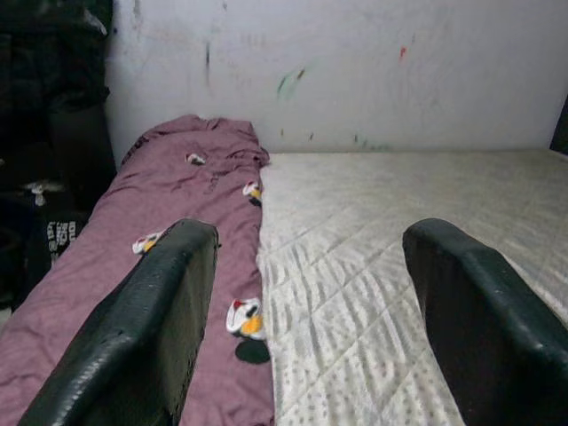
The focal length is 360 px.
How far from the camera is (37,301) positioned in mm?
637

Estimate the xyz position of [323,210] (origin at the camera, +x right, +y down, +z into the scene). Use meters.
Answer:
(0.106, 0.006, 0.979)

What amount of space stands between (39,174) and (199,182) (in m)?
0.460

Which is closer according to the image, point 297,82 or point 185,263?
point 185,263

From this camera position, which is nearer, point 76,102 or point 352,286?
point 352,286

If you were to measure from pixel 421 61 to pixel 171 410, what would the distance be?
4.884 ft

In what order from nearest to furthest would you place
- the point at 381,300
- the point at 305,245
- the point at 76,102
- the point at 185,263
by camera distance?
the point at 185,263 < the point at 381,300 < the point at 305,245 < the point at 76,102

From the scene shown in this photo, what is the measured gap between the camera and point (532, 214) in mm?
978

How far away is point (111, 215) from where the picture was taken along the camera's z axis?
0.894m

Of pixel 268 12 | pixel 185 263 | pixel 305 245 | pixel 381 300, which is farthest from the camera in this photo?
pixel 268 12

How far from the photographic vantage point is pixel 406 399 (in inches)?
19.06

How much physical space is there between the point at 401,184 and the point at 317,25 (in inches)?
24.61

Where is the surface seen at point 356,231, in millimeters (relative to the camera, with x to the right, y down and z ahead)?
(176, 55, 880)

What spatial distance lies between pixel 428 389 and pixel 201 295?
52.3 cm

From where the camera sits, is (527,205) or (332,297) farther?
(527,205)

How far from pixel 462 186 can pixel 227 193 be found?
2.425ft

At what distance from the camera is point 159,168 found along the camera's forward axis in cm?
108.6

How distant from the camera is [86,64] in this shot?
3.292 ft

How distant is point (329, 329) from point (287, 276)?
0.157 meters

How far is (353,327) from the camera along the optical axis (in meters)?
0.601

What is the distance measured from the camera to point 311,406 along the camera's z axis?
475 millimetres

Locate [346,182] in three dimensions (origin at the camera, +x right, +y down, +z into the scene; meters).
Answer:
(0.199, -0.085, 1.156)

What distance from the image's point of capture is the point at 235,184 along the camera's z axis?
3.429 ft
